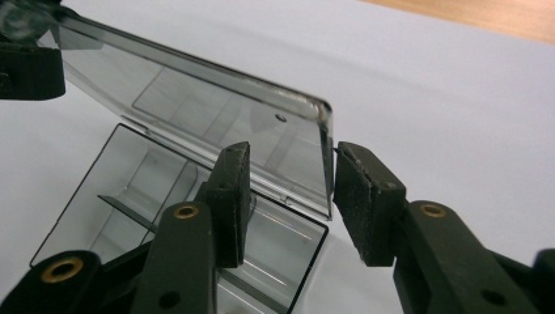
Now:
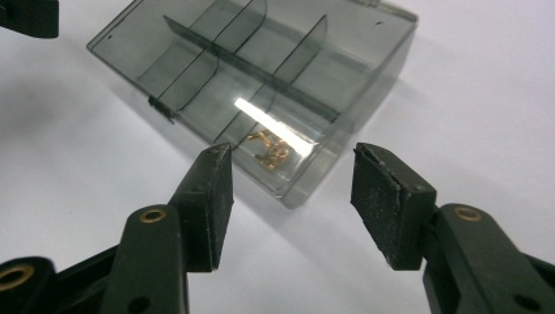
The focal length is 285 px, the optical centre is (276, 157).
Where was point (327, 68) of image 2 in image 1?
[265, 231]
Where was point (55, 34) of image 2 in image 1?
moved
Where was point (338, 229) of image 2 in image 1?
out of view
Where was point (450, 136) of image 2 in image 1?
[382, 297]
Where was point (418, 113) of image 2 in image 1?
[352, 273]
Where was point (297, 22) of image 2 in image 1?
hidden
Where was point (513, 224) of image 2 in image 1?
out of view
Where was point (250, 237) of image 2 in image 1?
out of view
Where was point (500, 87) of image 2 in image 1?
hidden
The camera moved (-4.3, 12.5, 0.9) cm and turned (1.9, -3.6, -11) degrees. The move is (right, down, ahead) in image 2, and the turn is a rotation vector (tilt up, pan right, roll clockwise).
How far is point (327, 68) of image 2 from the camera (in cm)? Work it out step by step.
Match in image 1: (265, 231)
Lens distortion: small
With the camera's turn undone = (265, 231) rotated by (-1.9, 3.6, 11) degrees = (268, 239)
Shift in y = 239 - 68 = 171 px
Pixels from centre = 239 - 157 = 82 px
Depth = (focal length * move down - pixels from centre * move ahead) / shift = (285 * 12.5 - 82 * 0.9) / 171 = (3562.5 - 73.8) / 171 = 3488.7 / 171 = 20.4 cm
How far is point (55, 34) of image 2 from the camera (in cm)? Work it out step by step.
Match in image 1: it moved, so can't triangulate
Estimated depth: about 15.4 cm
